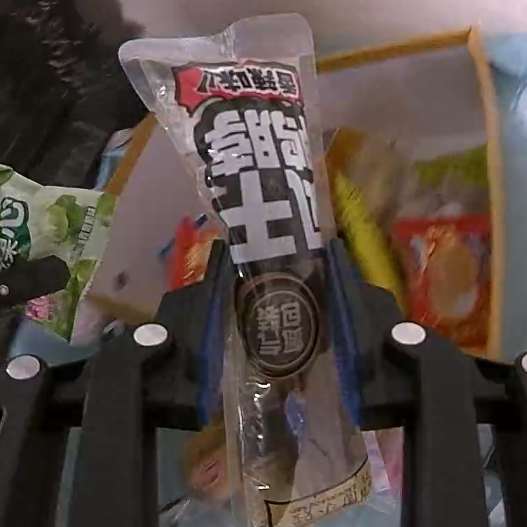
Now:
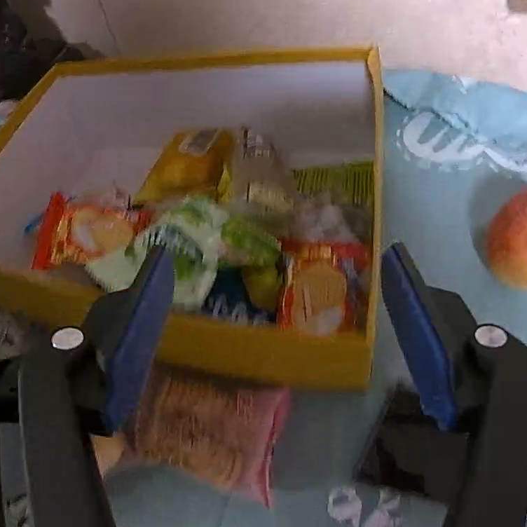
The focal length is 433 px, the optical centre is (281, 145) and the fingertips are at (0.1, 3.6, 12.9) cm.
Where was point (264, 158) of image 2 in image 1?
[385, 153]
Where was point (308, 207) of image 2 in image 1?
[434, 195]
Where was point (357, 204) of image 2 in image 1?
[481, 188]
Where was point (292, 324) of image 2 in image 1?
[431, 307]
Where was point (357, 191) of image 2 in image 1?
[480, 175]
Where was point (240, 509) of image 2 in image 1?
[375, 507]
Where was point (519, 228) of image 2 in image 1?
out of view
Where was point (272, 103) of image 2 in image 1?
[383, 97]
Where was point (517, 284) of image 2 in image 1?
out of view
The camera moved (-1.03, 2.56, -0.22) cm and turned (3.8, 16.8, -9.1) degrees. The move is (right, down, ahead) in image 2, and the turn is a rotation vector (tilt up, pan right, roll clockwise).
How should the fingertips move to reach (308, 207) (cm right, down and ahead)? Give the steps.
Match in image 1: (434, 195)
Lens distortion: too large to triangulate
Depth ≈ 30.0 cm
Right of the camera = (x - centre x) · depth / focal length = (308 - 281) · 30.0 / 433 = 1.9 cm
Down from the camera = (y - centre y) · depth / focal length = (207 - 145) · 30.0 / 433 = 4.3 cm
From the fingertips = (right, down, depth) - fingertips = (1.9, 4.3, 30.0) - (0.1, 3.6, 12.9) = (1.8, 0.7, 17.1) cm
If I closed now, would that point be between the fingertips? no
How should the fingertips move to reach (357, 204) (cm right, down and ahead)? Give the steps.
Match in image 1: (481, 188)
Lens distortion: too large to triangulate
Depth ≈ 34.2 cm
Right of the camera ≈ 6.1 cm
Down from the camera ≈ 4.8 cm
From the fingertips = (right, down, depth) - fingertips = (6.1, 4.8, 34.2) - (0.1, 3.6, 12.9) = (6.0, 1.2, 21.3) cm
If I closed now, would that point be between the fingertips? no
